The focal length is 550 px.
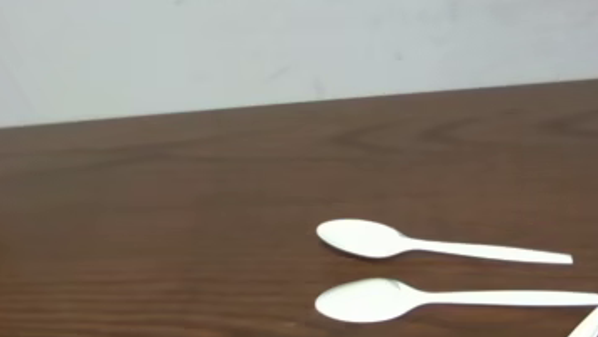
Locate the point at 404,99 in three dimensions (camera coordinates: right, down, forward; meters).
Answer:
(0.113, -0.073, 0.591)

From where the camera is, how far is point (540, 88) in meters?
0.579

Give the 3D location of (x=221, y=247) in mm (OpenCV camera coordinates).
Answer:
(-58, 59, 404)

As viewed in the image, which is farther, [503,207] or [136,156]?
[136,156]

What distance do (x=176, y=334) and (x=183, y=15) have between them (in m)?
0.356

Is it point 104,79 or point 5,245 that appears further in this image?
point 104,79

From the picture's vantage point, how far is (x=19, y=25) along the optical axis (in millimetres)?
594

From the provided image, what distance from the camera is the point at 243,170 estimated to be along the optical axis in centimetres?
50.2

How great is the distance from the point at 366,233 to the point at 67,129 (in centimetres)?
41.6

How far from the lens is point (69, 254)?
42.2cm

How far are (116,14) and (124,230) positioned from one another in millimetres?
257

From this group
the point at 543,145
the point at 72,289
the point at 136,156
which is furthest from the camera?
the point at 136,156

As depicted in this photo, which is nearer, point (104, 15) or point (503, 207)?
point (503, 207)

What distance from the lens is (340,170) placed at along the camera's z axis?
481 millimetres

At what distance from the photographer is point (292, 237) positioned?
1.333 feet

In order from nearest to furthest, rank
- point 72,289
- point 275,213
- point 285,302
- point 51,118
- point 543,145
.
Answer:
point 285,302 < point 72,289 < point 275,213 < point 543,145 < point 51,118

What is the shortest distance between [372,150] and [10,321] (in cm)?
32.4

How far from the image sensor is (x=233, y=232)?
0.420 m

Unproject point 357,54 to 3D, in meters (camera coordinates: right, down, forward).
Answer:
(0.061, -0.118, 0.576)

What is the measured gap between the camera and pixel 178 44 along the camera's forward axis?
58.8cm

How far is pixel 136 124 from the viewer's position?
2.038 ft

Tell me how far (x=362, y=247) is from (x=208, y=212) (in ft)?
0.469
